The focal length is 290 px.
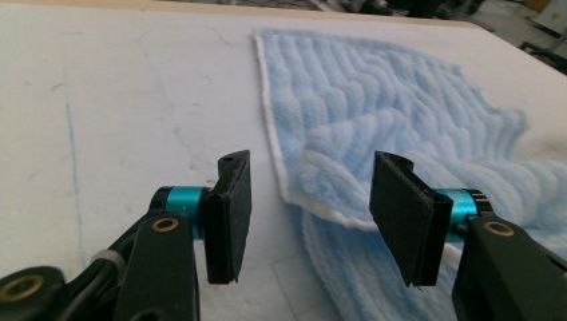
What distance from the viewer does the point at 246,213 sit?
93 mm

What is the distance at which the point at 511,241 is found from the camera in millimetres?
61

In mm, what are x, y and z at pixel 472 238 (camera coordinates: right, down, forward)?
(42, 17, 64)

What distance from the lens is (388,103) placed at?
25.9cm

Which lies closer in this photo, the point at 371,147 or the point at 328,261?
the point at 328,261

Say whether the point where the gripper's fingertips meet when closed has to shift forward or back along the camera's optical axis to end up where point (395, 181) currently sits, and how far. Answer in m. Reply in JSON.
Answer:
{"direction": "back", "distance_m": 0.027}

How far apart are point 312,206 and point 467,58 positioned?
15.83 inches

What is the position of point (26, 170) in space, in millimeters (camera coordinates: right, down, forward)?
(-123, 5, 137)

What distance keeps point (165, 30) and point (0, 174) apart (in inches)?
6.99

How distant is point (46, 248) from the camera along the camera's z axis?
0.382ft

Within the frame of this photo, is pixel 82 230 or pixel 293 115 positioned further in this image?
pixel 293 115

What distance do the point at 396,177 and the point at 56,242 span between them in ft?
0.441

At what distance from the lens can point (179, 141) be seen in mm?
173

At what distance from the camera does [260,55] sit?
0.266 metres

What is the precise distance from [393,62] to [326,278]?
0.912ft

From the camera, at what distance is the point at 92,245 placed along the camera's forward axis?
4.77 inches

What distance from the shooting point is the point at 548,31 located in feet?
10.672

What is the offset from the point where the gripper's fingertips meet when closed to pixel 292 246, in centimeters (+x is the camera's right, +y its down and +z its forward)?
(-0.5, 3.5, 2.9)

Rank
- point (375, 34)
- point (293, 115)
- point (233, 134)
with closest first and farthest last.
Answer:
point (233, 134)
point (293, 115)
point (375, 34)

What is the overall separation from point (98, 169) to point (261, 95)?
122mm

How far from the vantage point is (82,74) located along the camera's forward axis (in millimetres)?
193

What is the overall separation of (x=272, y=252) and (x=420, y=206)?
3.29 inches

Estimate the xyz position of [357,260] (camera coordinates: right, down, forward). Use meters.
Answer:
(0.031, 0.042, 0.123)

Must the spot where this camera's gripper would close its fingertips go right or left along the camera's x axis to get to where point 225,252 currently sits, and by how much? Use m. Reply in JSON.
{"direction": "left", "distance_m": 0.024}

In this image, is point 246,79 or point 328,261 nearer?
point 328,261

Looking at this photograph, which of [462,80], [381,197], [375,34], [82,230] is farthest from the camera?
[375,34]

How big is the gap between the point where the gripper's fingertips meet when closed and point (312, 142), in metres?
0.069
